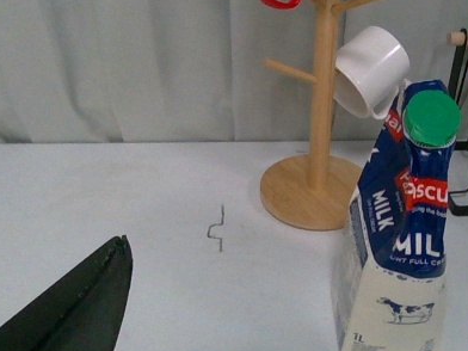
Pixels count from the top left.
left/right shift for the small white mug at <371, 62>: Right: 0.083 meters
the wooden mug tree at <307, 188> fingertip range: 0.416 meters
the small white mug at <371, 62> depth along approach from fingertips: 0.345 meters
